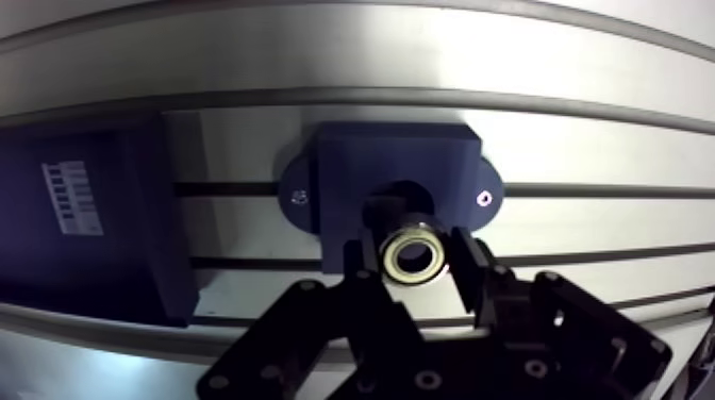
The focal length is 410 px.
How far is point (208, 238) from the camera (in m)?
0.232
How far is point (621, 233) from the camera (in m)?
0.230
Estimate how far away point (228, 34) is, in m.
0.178
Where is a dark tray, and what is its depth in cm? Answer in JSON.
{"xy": [73, 234], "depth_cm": 22.3}
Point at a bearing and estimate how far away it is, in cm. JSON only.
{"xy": [417, 255], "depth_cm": 18.3}
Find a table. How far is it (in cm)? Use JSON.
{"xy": [426, 54], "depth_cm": 18.3}
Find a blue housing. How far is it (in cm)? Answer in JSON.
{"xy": [351, 170], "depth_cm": 18.6}
